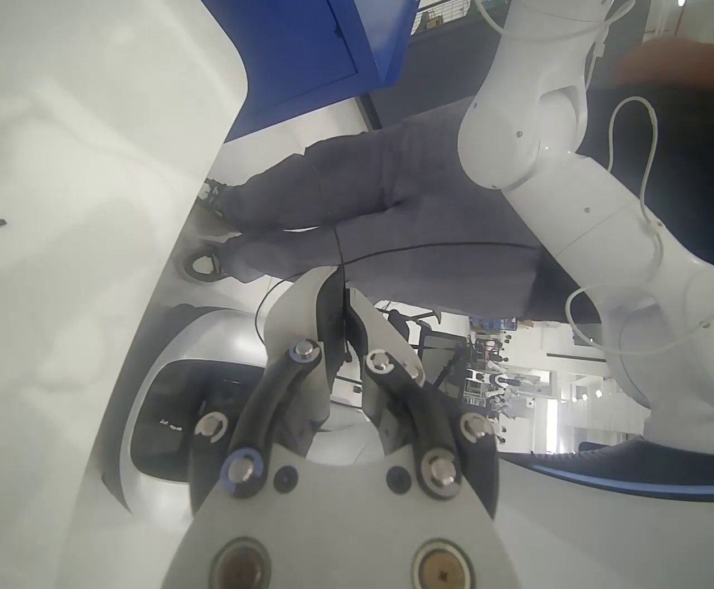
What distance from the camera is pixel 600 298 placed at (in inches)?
11.73

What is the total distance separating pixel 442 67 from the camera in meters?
1.640

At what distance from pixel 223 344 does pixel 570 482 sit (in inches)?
29.22

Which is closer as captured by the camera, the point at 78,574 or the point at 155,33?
the point at 155,33

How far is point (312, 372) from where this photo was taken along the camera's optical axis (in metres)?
0.081

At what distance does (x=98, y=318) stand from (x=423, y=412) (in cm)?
27.6

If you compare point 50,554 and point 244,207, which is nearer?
point 50,554

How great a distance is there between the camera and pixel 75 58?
0.659ft

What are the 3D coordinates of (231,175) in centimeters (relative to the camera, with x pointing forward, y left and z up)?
(101.3, 45.6, 47.5)

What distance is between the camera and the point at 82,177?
0.206 m

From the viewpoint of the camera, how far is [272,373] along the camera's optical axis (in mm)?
79

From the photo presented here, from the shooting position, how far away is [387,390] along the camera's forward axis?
0.077 m

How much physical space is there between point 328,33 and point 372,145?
24.5 cm

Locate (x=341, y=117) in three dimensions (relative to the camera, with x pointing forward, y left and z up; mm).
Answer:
(1654, 15, 1157)

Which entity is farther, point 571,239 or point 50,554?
point 571,239

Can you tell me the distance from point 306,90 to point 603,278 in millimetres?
474

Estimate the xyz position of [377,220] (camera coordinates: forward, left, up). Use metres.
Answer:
(0.542, -0.074, 0.158)

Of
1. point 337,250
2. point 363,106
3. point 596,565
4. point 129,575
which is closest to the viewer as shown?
point 596,565

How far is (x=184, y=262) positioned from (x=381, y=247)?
0.715 metres

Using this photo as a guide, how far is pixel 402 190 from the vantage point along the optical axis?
0.519m

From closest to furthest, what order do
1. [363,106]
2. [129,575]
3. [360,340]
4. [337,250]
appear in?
[360,340], [337,250], [129,575], [363,106]

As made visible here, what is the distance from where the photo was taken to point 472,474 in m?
0.062

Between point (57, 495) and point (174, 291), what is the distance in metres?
0.783
